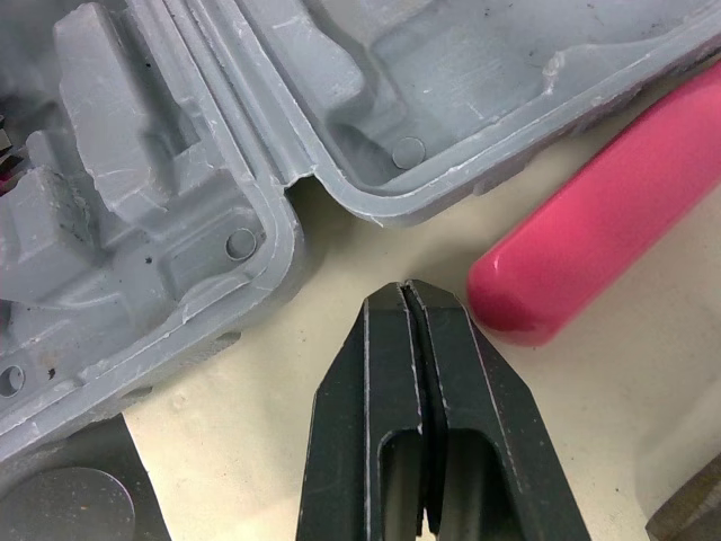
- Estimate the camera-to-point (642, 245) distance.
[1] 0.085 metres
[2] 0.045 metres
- 1
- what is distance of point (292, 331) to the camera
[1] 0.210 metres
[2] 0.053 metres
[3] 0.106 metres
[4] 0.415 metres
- 3
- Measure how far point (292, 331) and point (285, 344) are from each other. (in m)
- 0.003 metres
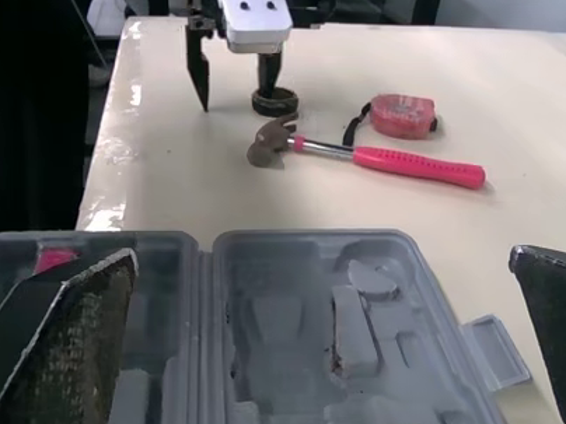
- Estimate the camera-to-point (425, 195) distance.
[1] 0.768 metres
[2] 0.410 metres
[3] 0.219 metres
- 2
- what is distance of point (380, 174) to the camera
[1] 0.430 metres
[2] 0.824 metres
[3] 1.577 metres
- 1
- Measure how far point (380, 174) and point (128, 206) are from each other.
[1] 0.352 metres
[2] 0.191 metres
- 2
